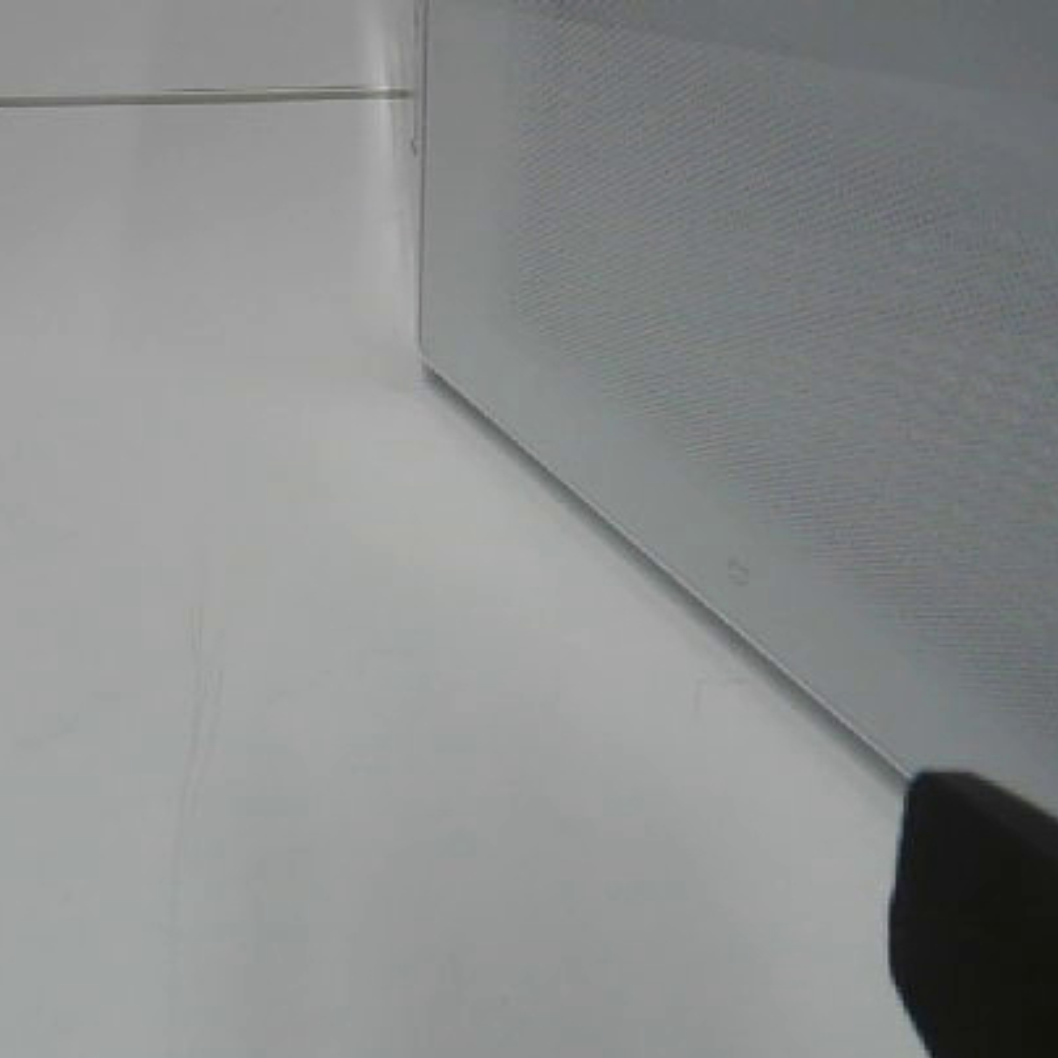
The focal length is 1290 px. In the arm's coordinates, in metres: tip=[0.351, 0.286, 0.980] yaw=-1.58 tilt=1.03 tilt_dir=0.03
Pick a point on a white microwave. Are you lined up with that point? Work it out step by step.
White microwave: at (844, 289)
Going straight down, the gripper lands: below the image
Offset right in the image ~ 0.113 m
Offset up in the image ~ 0.212 m
Image right, in the arm's axes = (cos(yaw), sin(yaw)) = (cos(-1.58), sin(-1.58)) = (-0.009, -1.000)
Image up, in the arm's axes = (-sin(yaw), cos(yaw)) = (1.000, -0.009)
Move = offset right * image right + offset up * image up = 0.113 * (-0.009, -1.000) + 0.212 * (1.000, -0.009) = (0.211, -0.115) m
Target = tip + move = (0.351, 0.286) + (0.211, -0.115) = (0.562, 0.171) m
Distance to move = sqrt(0.211**2 + (-0.115)**2) = 0.240 m
Lined up (within 0.02 m)? 0.240 >= 0.02, so no
